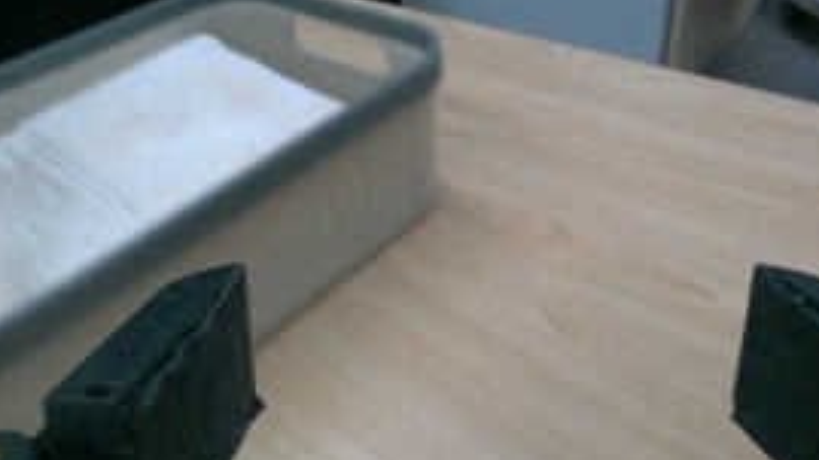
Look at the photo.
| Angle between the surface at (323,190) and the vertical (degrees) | 5° |
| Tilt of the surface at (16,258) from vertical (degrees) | 81° |
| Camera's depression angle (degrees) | 39° |
